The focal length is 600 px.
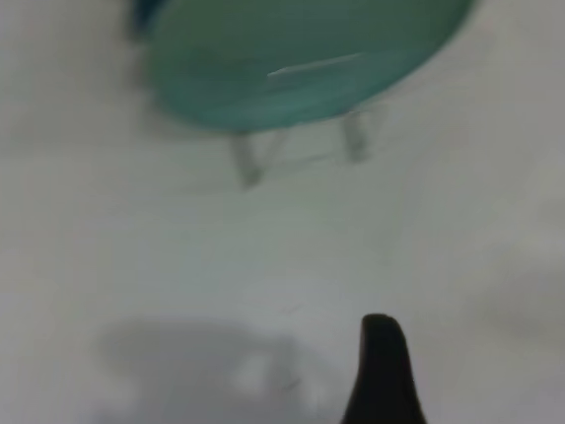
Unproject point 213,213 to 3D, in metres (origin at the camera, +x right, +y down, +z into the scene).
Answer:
(-0.049, 0.001, 0.433)

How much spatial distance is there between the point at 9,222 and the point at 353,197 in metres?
0.240

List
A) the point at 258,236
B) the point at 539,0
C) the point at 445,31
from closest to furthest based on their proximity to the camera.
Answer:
the point at 445,31
the point at 258,236
the point at 539,0

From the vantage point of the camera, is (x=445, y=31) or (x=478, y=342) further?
(x=478, y=342)

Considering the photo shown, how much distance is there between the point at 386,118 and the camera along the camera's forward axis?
461 millimetres

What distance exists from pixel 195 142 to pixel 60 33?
0.408ft

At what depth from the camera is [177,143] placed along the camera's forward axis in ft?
1.442

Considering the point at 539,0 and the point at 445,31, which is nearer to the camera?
the point at 445,31

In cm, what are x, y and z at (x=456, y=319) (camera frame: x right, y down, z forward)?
(12.6, 7.9, 43.9)

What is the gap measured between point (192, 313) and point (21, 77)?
20.6cm

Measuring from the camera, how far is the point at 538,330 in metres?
0.445

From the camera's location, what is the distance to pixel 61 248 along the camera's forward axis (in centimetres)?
41.6

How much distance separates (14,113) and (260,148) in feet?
0.568

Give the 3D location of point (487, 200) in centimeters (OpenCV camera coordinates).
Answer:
(15.6, -0.9, 45.8)

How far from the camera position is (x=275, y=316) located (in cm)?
42.4

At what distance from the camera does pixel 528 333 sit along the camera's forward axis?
0.443m

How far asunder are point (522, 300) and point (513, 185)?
0.087m

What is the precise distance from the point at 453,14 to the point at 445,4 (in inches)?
0.43

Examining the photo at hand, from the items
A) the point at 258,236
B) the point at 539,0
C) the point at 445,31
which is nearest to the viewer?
the point at 445,31

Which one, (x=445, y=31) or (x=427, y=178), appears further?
(x=427, y=178)

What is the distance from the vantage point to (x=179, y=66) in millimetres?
381

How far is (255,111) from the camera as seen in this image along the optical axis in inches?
16.95

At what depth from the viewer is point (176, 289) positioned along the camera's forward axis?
420mm
